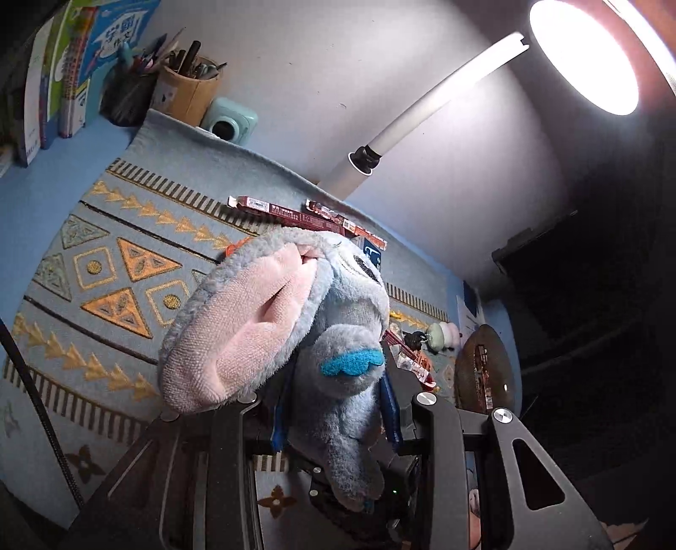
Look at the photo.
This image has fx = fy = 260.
Prompt: Need the closer of the blue plush toy at (338, 338) and the point at (369, 91) to the camera.
Response: blue plush toy at (338, 338)

Prompt: What's the distance from my viewpoint to the point at (280, 130) (millimeters)?
Response: 344

Prompt: Does the point at (407, 295) appear deeper in the image than the point at (257, 70)? Reply YES or NO.
Response: YES

Prompt: Let me know the depth of the point at (438, 408). Use millimeters.
Response: 69

Prompt: Camera-to-point at (258, 302) range (millimeters)?
Response: 70

Prompt: How far from the camera would you say the point at (476, 430) is (millimeters)?
Response: 64

Prompt: Give an estimate of the distance between the point at (280, 130) and the blue plush toy at (338, 338). Use millimeters.
Response: 375

